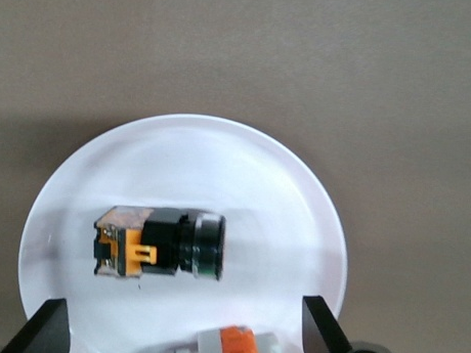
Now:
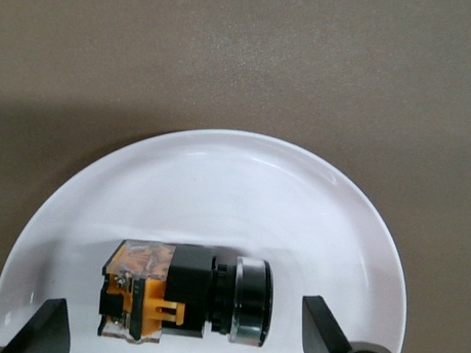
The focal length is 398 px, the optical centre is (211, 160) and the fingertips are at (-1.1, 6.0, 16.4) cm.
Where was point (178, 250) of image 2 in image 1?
[156, 211]
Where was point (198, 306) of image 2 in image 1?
[166, 249]
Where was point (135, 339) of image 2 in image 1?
[122, 275]
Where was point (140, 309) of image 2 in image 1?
[124, 253]
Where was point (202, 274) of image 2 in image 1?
[170, 226]
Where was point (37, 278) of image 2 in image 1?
[50, 239]
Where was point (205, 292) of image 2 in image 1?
[172, 239]
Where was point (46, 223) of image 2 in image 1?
[53, 195]
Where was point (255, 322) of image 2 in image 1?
[210, 261]
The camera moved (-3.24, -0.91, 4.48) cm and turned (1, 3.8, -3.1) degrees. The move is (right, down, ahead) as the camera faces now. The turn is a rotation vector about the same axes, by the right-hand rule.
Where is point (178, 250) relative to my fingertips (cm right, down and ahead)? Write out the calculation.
Same point in image 1: (156, 211)
Lens distortion: small
With the camera's turn undone = (156, 211) rotated by (-1, -3.8, 3.1) degrees = (126, 215)
Disparity in x = 126 - 178 = -52 px
Pixels from centre = 126 - 211 = -85 px
Depth = (focal length * move right - pixels from centre * move ahead) / disparity = (398 * (-3.24) - (-85) * 4.48) / (-52) = (-1289.52 - (-380.8)) / (-52) = -908.72 / (-52) = 17.5 cm
Right of the camera = (x - centre x) * depth / focal length = (178 - 211) * 17.5 / 398 = -1.5 cm
Down from the camera = (y - centre y) * depth / focal length = (250 - 160) * 17.5 / 398 = 4.0 cm
Offset = (right, down, depth) - fingertips = (-1.5, 4.0, 17.5) - (-1.1, 6.0, 16.4) = (-0.4, -2.0, 1.1) cm
Would the fingertips close on that exact spot? no
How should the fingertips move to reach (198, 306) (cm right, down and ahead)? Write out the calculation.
Same point in image 1: (166, 249)
Lens distortion: small
With the camera's turn undone = (166, 249) rotated by (-1, -3.8, 3.1) degrees = (134, 254)
Disparity in x = 134 - 198 = -64 px
Pixels from centre = 134 - 211 = -77 px
Depth = (focal length * move right - pixels from centre * move ahead) / disparity = (398 * (-3.24) - (-77) * 4.48) / (-64) = (-1289.52 - (-344.96)) / (-64) = -944.56 / (-64) = 14.8 cm
Right of the camera = (x - centre x) * depth / focal length = (198 - 211) * 14.8 / 398 = -0.5 cm
Down from the camera = (y - centre y) * depth / focal length = (306 - 160) * 14.8 / 398 = 5.4 cm
Offset = (right, down, depth) - fingertips = (-0.5, 5.4, 14.8) - (-1.1, 6.0, 16.4) = (0.6, -0.6, -1.6) cm
Would the fingertips close on that exact spot? yes
